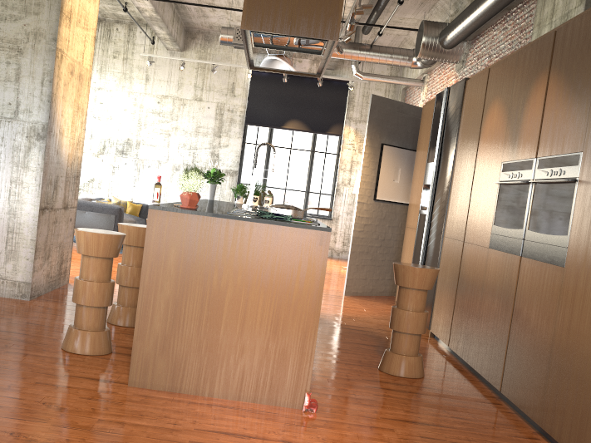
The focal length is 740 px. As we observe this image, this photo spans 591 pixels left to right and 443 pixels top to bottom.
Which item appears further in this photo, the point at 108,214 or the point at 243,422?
the point at 108,214

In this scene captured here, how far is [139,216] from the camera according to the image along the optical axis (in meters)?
16.1

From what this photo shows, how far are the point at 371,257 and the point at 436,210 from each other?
9.14ft

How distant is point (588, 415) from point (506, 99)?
3.40 metres

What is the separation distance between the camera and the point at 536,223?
19.1 feet

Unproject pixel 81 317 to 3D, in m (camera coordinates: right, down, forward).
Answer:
(-1.70, 0.76, 5.71)

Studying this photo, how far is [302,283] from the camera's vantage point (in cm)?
499

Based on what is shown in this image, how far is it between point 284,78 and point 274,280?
13118 mm

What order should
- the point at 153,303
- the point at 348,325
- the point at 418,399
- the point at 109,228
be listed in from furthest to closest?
1. the point at 109,228
2. the point at 348,325
3. the point at 418,399
4. the point at 153,303

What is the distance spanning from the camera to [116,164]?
18582 mm

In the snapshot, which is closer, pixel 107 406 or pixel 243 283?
pixel 107 406

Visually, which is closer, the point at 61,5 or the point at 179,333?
the point at 179,333

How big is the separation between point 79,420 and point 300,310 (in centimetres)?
163

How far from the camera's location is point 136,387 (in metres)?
4.98

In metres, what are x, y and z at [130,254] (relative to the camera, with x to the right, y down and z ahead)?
(-1.58, 0.32, 6.96)

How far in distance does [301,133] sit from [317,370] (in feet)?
42.8

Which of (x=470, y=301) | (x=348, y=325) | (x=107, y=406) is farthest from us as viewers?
(x=348, y=325)

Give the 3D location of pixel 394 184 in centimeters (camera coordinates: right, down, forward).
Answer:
(157, -60, 1196)

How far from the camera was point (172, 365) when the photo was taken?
4.99 meters

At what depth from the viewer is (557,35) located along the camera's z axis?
19.5ft

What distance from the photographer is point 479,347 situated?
6.81 metres

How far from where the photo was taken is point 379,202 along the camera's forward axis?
38.7 ft

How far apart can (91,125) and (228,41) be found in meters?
5.76
